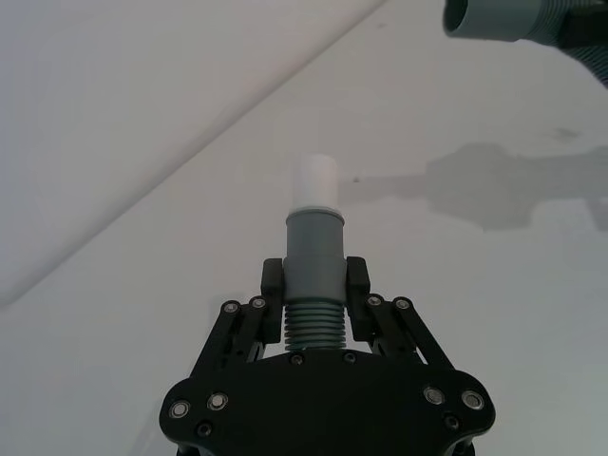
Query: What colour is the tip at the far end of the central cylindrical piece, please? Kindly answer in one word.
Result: white
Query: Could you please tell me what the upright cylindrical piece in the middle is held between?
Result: the gripper's jaws
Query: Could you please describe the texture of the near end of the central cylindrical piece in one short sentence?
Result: It is ribbed with a stack of raised rings.
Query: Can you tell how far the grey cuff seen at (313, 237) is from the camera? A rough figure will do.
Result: About 168 millimetres from the camera.
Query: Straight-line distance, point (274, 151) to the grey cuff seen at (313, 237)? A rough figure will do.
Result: Best guess: 247 millimetres.
